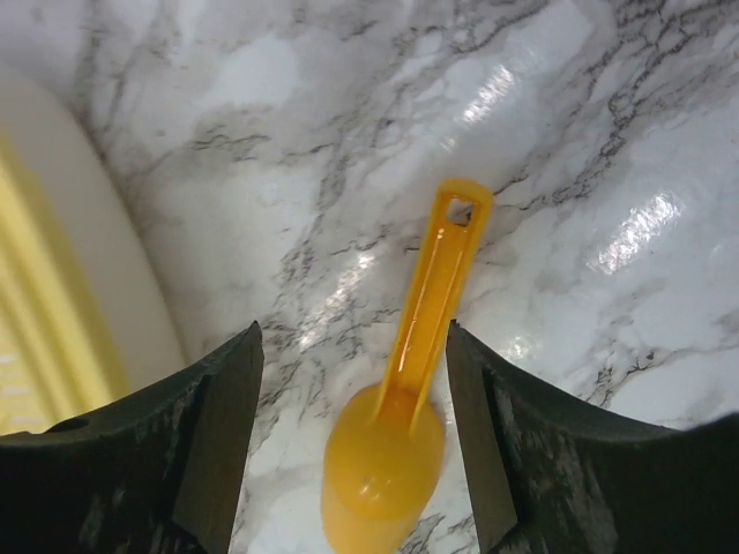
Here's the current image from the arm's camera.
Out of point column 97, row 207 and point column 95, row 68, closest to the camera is point column 97, row 207.
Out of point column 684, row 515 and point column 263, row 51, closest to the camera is point column 684, row 515.
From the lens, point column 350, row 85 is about 0.20m away.
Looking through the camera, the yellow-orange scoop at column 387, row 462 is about 0.20m away.
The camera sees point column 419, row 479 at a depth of 0.21m.
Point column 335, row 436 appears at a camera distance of 0.22m.
